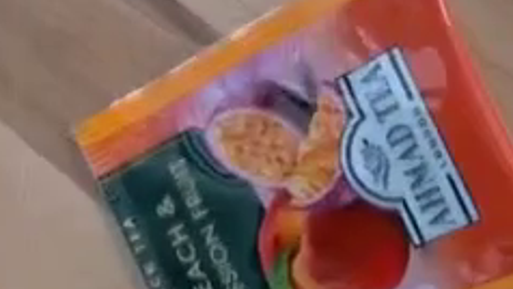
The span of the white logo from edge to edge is 0.7 inches.
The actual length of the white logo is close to 1.3 inches.
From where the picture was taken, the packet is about 5.1 inches away.
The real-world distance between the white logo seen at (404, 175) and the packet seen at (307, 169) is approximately 0.7 inches.
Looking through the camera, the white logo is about 4.9 inches away.
